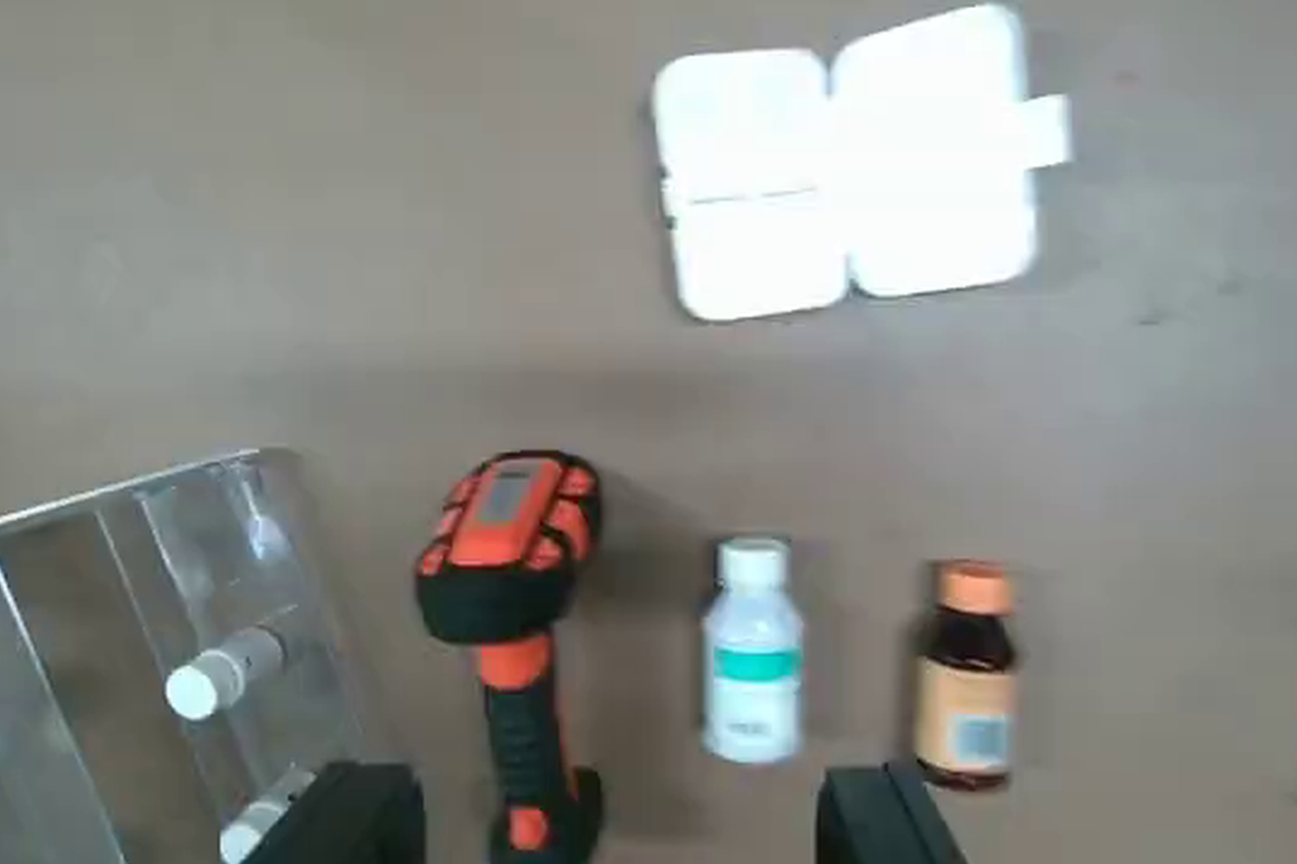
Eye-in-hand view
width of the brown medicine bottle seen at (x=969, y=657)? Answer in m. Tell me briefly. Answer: Just about 0.042 m.
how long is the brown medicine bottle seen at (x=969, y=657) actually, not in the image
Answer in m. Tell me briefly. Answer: My estimate is 0.101 m.
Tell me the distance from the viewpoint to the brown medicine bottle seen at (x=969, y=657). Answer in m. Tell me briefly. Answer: Around 0.415 m.
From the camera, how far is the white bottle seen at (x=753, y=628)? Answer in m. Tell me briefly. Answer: It's about 0.423 m away.
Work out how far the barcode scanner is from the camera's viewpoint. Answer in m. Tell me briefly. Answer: The camera is 0.398 m from the barcode scanner.
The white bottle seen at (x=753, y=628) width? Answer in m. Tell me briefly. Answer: Close to 0.043 m.
